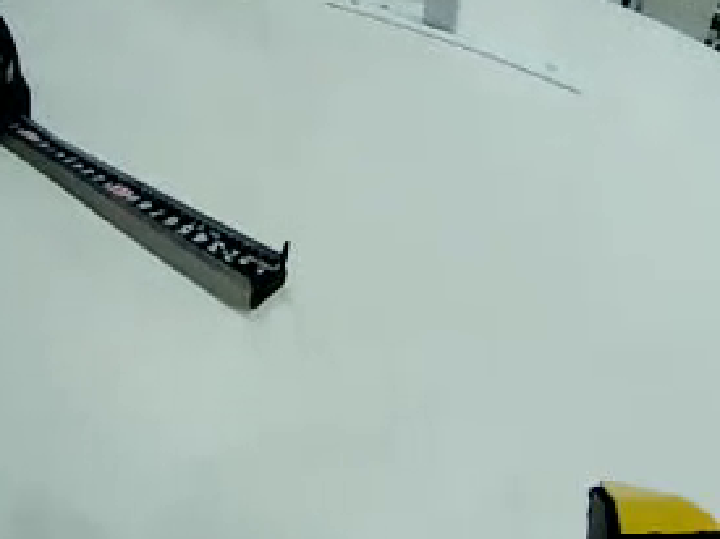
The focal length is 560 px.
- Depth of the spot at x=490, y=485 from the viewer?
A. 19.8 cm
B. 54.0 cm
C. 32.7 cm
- A. 19.8 cm
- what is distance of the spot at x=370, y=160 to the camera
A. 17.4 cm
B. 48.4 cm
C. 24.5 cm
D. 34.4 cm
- D. 34.4 cm
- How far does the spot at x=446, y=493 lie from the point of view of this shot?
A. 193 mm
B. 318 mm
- A. 193 mm
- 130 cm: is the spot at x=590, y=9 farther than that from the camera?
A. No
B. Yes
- A. No
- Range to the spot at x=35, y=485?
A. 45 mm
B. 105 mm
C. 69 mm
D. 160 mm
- D. 160 mm
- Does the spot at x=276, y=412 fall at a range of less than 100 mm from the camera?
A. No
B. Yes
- A. No
